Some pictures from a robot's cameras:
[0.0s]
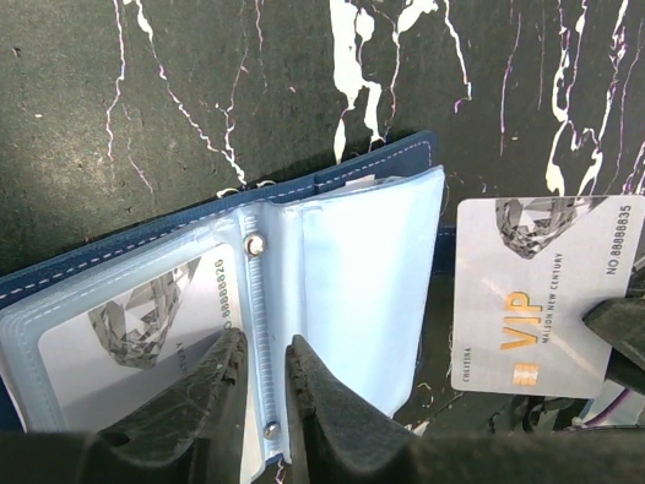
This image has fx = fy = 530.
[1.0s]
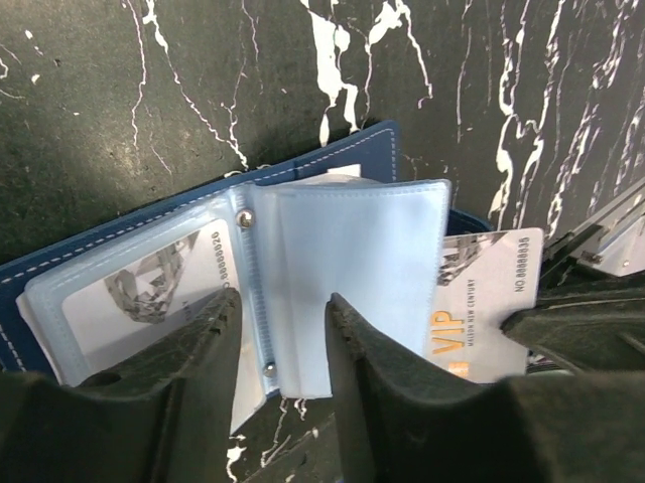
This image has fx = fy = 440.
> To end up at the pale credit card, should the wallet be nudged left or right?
Right
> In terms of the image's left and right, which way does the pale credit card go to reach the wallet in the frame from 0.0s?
Left
